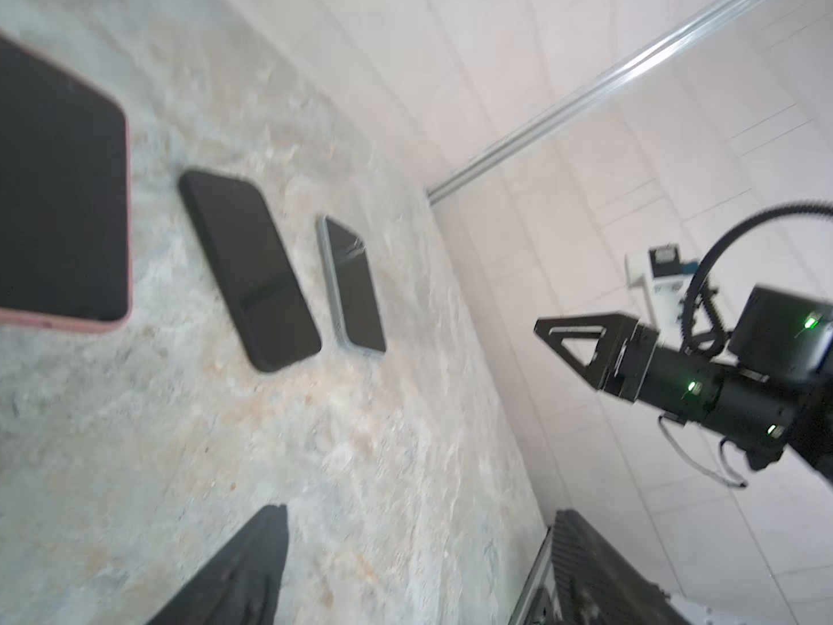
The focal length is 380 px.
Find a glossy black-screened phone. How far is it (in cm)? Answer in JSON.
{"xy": [225, 204], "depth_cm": 29.8}
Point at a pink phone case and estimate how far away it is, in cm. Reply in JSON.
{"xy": [58, 323], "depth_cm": 17.6}
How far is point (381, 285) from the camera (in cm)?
50.5
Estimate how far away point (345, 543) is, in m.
0.281
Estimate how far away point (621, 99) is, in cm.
79.8
